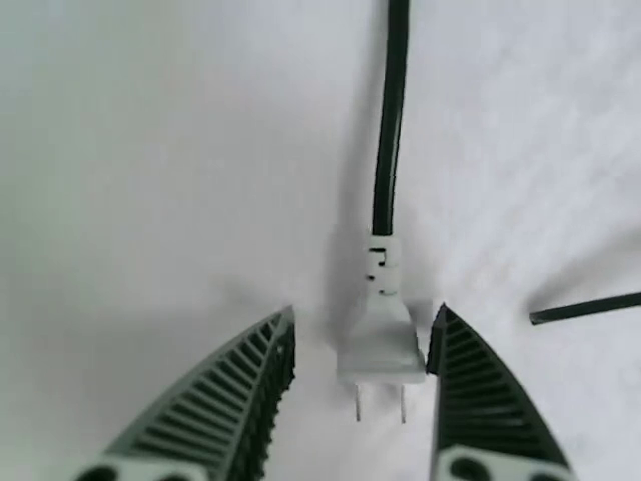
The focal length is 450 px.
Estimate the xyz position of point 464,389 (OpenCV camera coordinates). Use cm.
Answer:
(3.1, 3.1, 9.3)

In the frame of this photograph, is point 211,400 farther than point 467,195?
No

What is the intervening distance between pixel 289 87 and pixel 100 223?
0.235 ft

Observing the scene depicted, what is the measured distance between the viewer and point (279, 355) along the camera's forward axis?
11.1 centimetres

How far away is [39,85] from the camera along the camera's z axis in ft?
0.440

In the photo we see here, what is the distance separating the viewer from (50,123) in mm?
136

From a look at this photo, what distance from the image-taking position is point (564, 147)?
0.414 ft

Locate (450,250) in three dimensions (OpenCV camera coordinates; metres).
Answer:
(0.041, 0.004, 0.136)

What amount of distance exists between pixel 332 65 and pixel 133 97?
0.188 ft

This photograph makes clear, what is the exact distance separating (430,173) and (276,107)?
48 mm

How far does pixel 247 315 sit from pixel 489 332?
0.076 metres

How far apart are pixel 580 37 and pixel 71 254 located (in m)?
0.160

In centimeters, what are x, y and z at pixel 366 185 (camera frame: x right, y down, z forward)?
(1.6, -1.5, 13.5)

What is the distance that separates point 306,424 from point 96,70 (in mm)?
128

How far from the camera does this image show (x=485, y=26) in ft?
0.395

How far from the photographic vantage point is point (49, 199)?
5.54 inches

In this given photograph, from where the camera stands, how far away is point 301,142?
0.434 feet

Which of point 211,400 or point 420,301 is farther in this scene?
point 420,301

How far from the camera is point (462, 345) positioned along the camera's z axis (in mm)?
105

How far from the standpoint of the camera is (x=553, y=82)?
123 mm

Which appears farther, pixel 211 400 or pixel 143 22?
pixel 143 22
